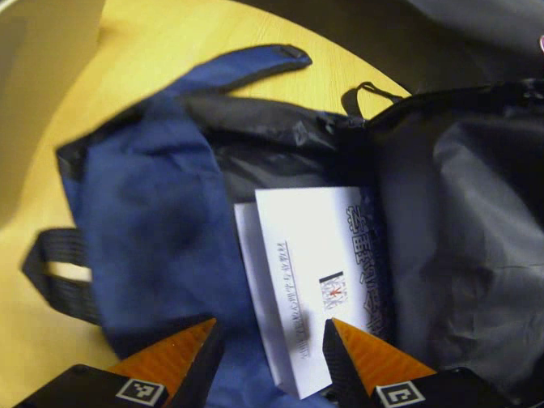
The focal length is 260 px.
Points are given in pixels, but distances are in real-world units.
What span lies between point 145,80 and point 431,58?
0.46m

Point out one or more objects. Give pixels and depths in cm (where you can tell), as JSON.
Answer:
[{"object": "white book", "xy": [316, 274]}, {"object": "blue schoolbag", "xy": [146, 217], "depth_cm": 13.1}]

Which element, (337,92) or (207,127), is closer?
(207,127)

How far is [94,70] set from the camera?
0.16m

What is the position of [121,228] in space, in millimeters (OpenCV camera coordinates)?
(-85, 14, 125)

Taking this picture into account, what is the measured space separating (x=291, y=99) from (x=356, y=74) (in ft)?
0.59

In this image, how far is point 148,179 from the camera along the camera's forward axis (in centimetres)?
13.8

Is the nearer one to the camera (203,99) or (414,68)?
(203,99)

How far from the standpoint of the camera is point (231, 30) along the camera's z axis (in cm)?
24.4

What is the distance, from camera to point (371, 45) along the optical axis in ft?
1.13

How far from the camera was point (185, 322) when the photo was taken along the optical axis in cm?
12.4

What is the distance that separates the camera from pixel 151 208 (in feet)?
0.44

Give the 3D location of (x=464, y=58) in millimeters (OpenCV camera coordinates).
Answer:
(338, -309, 289)

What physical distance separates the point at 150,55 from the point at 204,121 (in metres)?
0.14

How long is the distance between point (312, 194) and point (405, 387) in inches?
4.85

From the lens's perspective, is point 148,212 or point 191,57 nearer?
point 148,212

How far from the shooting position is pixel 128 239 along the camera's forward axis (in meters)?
0.13

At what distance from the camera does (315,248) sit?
0.14 m
